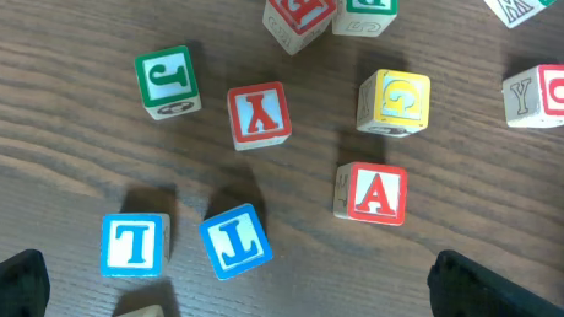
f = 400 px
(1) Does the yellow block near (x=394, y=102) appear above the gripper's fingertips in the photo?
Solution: Yes.
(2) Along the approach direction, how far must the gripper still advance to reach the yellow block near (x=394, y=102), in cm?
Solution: Approximately 13.1 cm.
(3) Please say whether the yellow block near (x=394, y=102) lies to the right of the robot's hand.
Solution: Yes.
